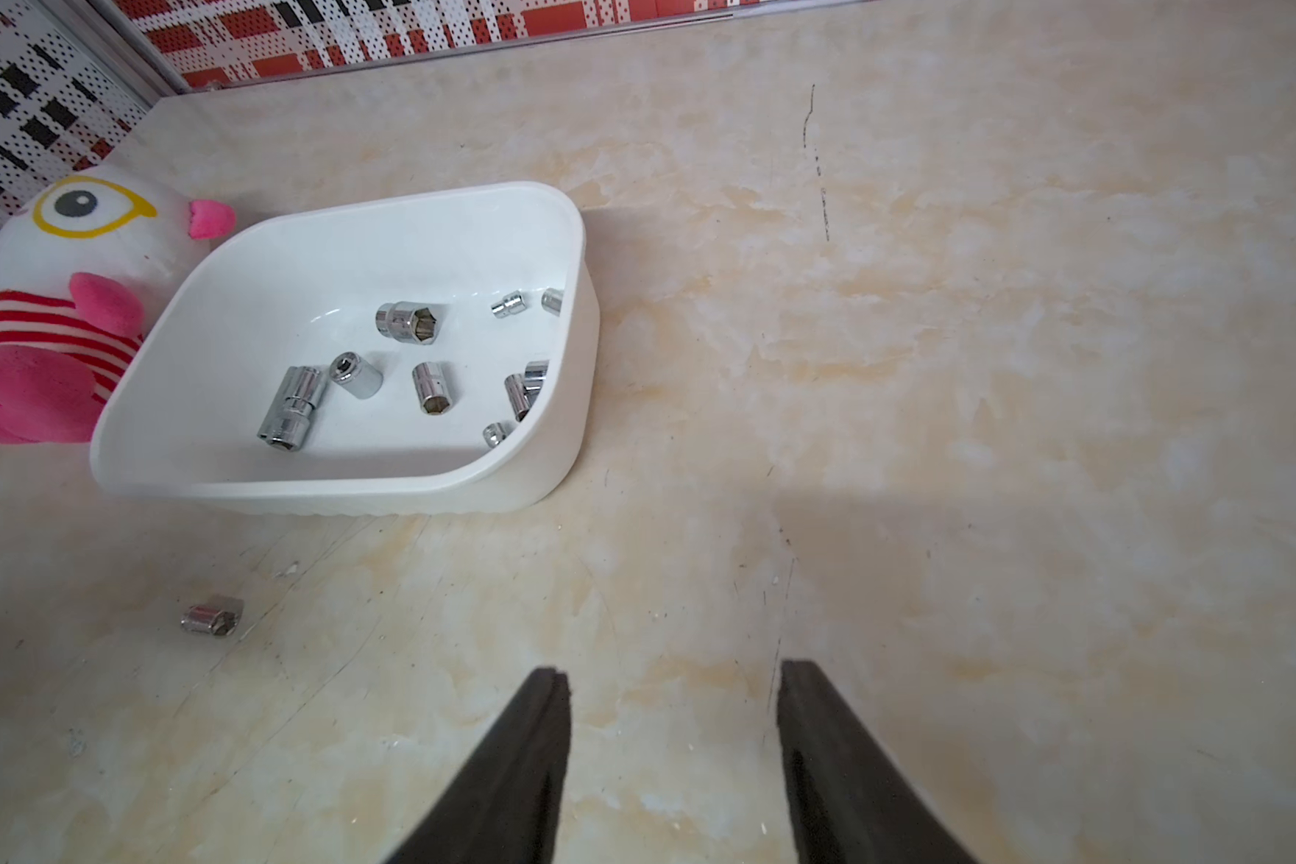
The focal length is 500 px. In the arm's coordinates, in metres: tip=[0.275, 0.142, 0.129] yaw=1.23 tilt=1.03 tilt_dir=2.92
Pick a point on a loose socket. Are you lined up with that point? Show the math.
Loose socket: pixel (215, 618)
Going straight down, the gripper lands at: (729, 730)
Offset right in the image ≈ -0.255 m
Offset up in the image ≈ 0.044 m
Image right, in the arm's axes = (cos(yaw), sin(yaw)) = (cos(1.23), sin(1.23)) = (0.334, 0.942)
Image up, in the arm's axes = (-sin(yaw), cos(yaw)) = (-0.942, 0.334)
Move = offset right · image right + offset up · image up = -0.255 · (0.334, 0.942) + 0.044 · (-0.942, 0.334) = (-0.127, -0.226) m
Target = tip + move = (0.275, 0.142) + (-0.127, -0.226) = (0.148, -0.084) m
Distance to move = √((-0.127)² + (-0.226)²) = 0.259 m
Lined up (within 0.02 m)? 0.259 ≥ 0.02, so no
